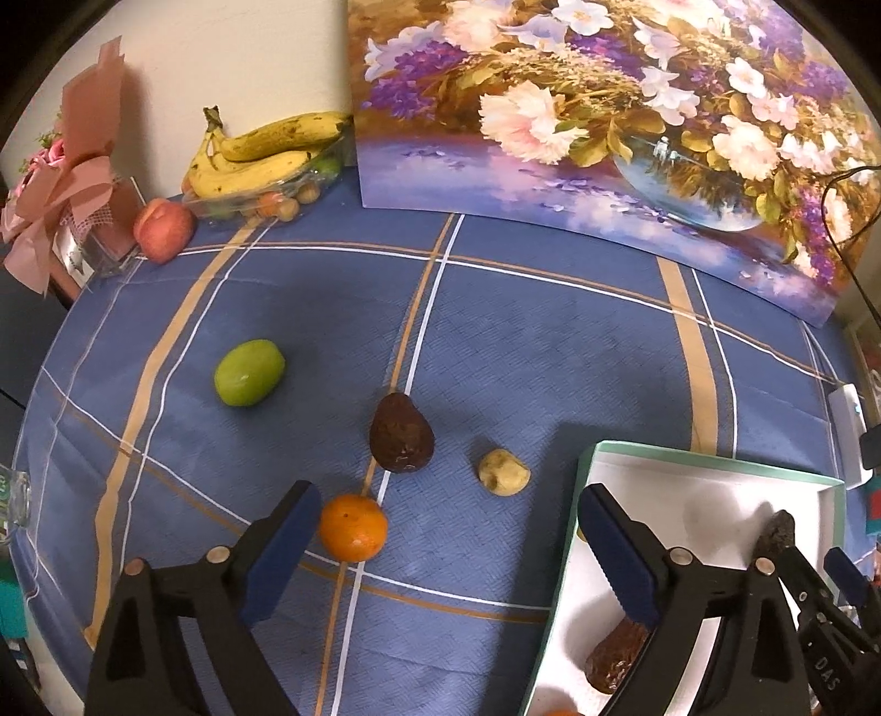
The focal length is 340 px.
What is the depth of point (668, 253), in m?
0.254
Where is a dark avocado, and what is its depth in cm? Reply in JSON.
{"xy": [401, 433], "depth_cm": 16.9}
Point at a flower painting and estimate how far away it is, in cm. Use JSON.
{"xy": [605, 121], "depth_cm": 18.3}
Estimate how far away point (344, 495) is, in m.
0.163
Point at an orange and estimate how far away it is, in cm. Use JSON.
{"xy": [352, 527], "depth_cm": 14.8}
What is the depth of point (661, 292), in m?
0.237
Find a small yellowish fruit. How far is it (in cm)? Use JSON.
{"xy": [502, 472], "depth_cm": 16.4}
